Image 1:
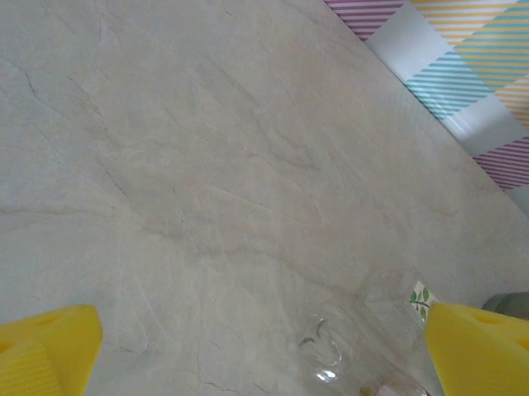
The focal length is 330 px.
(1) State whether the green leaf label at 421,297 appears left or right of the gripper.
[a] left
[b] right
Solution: b
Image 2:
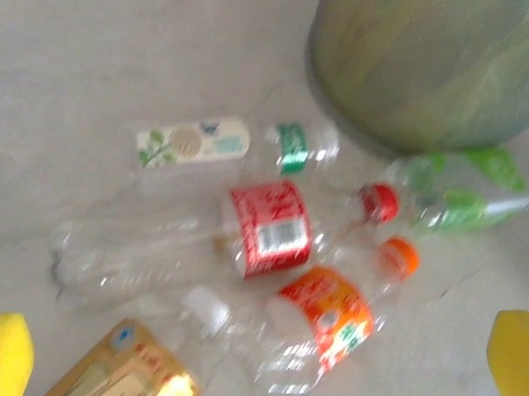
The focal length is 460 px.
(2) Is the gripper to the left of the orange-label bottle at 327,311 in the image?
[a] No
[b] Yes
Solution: b
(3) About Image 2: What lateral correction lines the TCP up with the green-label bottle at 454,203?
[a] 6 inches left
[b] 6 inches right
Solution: b
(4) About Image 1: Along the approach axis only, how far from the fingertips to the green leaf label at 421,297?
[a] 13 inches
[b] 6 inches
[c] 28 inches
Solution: b
